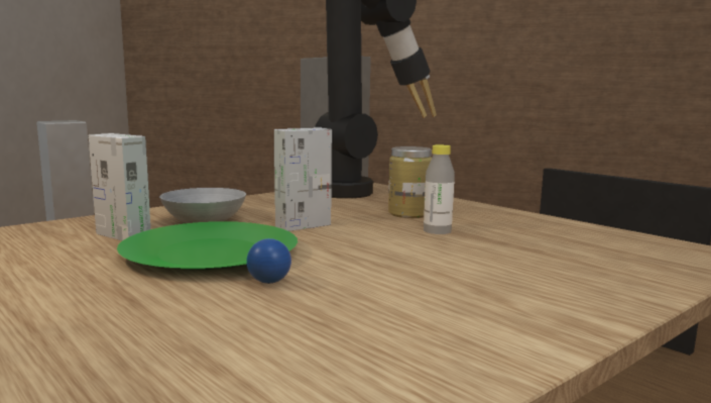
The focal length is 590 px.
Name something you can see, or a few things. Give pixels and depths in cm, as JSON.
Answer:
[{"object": "bowl", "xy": [203, 210], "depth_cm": 99.9}, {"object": "jar", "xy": [407, 181], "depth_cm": 110.7}, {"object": "ball", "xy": [268, 261], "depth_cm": 71.1}, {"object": "bottle", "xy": [439, 192], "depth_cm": 99.4}]

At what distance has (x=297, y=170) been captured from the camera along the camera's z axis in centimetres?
99.9

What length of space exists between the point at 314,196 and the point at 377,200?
296mm

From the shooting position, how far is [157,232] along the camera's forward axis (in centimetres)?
92.2

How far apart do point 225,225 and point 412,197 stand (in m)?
0.358

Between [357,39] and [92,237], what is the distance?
68.6 cm

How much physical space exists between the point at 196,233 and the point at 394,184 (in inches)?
15.31

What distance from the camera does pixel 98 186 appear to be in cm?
94.1

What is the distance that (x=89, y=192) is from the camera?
2.109 metres

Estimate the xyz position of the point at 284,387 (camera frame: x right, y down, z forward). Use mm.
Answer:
(-59, 155, 485)

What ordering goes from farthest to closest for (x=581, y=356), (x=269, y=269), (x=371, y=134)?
(x=371, y=134) → (x=269, y=269) → (x=581, y=356)

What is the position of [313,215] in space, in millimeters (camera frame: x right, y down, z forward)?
(-75, 25, 1034)

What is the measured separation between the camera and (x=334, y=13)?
1260 millimetres

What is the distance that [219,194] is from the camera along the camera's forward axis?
3.722 feet

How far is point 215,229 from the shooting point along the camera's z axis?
3.159 ft

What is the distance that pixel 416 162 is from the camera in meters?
1.100

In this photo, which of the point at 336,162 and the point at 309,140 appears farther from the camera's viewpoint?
the point at 336,162

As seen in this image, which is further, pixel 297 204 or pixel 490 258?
pixel 297 204
